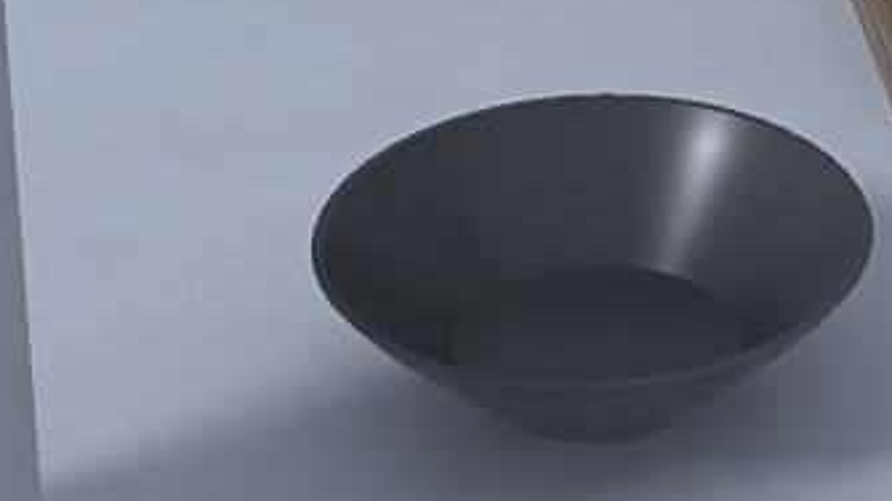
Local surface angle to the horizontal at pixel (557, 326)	0 degrees
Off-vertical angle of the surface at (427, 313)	44 degrees
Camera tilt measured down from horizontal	32 degrees
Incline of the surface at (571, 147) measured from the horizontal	50 degrees
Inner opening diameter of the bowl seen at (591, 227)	0.09 m
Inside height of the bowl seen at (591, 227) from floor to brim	0.02 m
